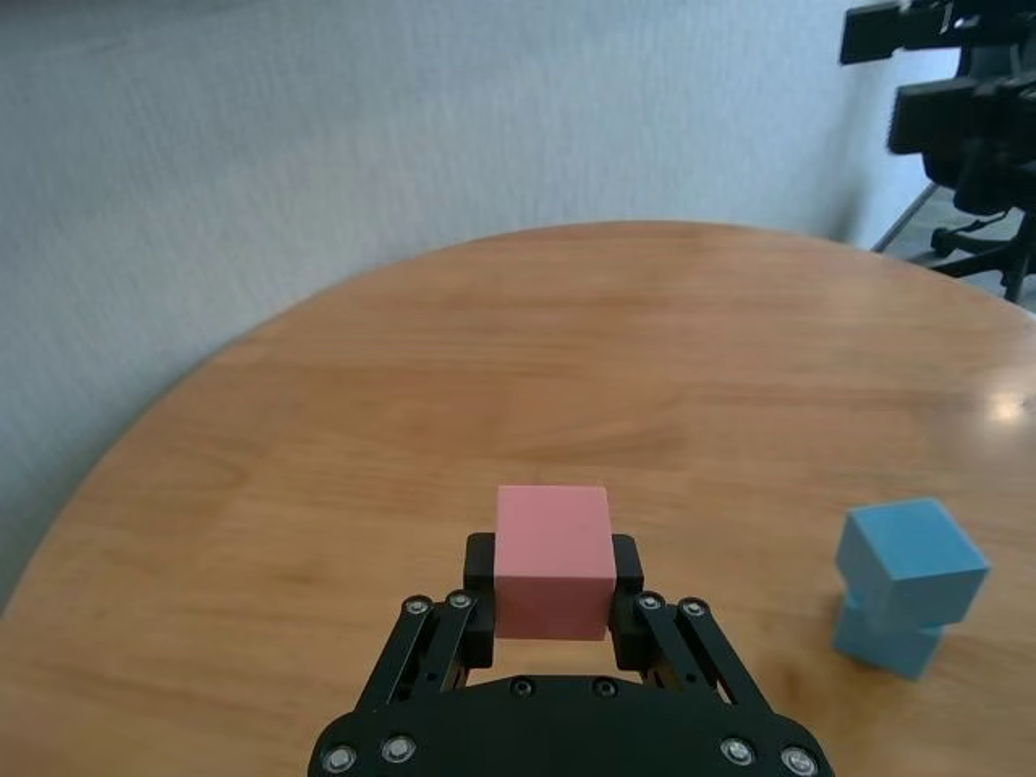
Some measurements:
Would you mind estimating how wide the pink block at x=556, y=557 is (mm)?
approx. 29 mm

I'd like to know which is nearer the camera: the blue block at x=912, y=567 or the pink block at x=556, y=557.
the pink block

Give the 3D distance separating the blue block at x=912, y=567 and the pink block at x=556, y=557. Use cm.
approx. 12.4 cm

